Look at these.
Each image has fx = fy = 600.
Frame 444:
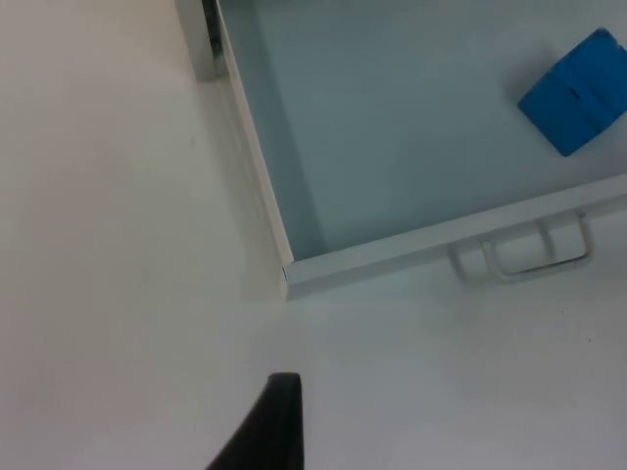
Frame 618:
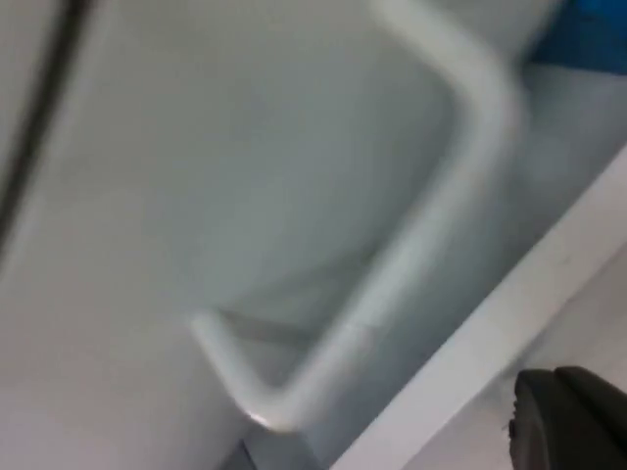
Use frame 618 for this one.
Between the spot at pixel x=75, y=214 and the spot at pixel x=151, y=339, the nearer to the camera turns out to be the spot at pixel x=75, y=214.
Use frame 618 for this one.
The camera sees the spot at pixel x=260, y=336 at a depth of 5.2 inches.
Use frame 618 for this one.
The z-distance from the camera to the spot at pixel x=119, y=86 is 3.2 inches.
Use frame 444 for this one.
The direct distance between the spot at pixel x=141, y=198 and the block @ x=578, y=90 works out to 11.1 inches.
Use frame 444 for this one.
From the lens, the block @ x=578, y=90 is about 14.6 inches away.
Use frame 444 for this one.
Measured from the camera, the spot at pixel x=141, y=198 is 15.5 inches away.
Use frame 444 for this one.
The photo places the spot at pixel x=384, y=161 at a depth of 16.2 inches.
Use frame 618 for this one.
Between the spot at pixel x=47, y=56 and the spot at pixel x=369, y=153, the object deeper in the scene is the spot at pixel x=369, y=153.
